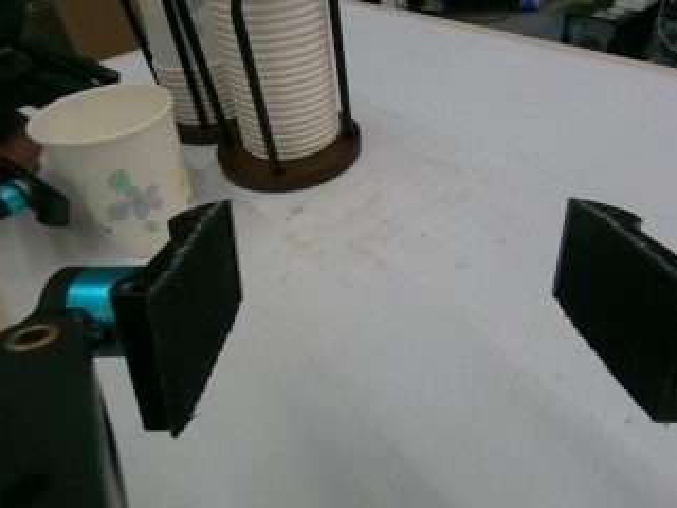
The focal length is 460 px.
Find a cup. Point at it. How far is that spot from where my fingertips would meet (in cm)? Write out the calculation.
Where the fingertips would meet: pixel (397, 280), depth ≈ 11.2 cm
Cup: pixel (125, 185), depth ≈ 23.9 cm
Forward = object depth - fingertip depth = 23.9 - 11.2 = 12.7 cm
Right of the fingertips ≈ -13.1 cm
Down from the fingertips ≈ -4.2 cm
Straight-line distance = sqrt(forward^2 + right^2 + down^2) = sqrt(12.7^2 + (-13.1)^2 + (-4.2)^2) = 18.7 cm
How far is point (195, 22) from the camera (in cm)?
32.3
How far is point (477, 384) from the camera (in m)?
0.193
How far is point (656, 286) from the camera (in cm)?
7.9
